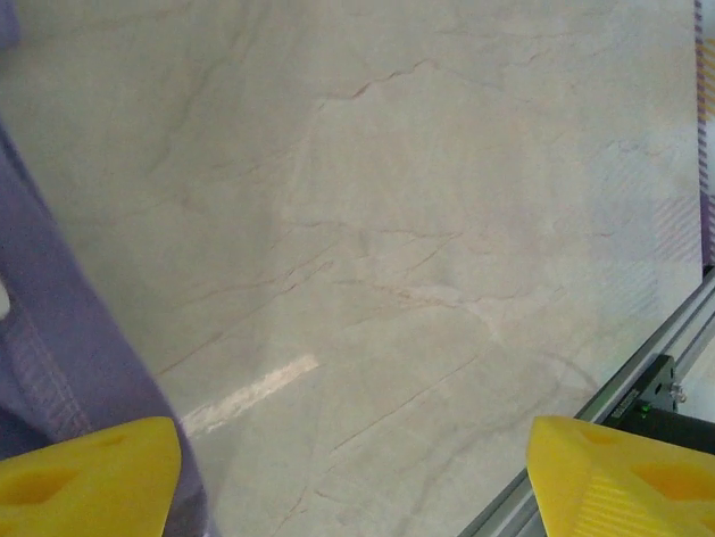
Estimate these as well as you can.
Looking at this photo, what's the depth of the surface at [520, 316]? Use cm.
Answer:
27.2cm.
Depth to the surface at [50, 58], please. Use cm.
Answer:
12.0cm.
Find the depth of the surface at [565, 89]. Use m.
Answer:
The surface at [565, 89] sits about 0.293m away.
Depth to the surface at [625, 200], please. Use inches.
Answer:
About 14.2in.
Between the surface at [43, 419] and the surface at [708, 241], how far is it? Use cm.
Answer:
Just about 68.0cm.
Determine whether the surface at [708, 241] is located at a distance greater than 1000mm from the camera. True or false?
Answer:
False
